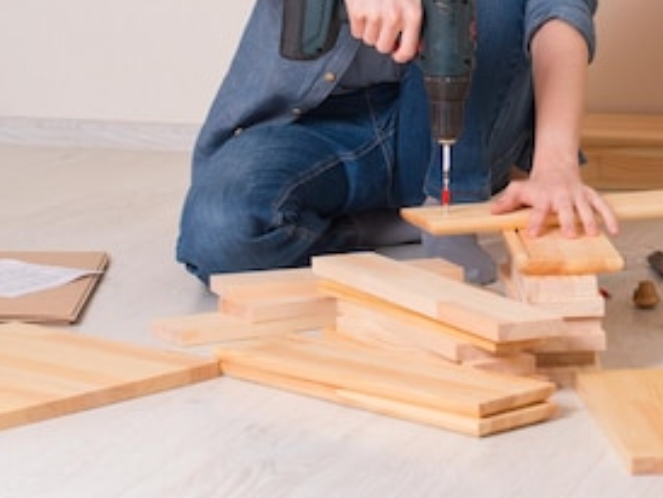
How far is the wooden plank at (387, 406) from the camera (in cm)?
220.7
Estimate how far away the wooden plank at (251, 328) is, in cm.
257.6
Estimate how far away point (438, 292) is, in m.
2.37
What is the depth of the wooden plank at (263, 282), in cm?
265.0
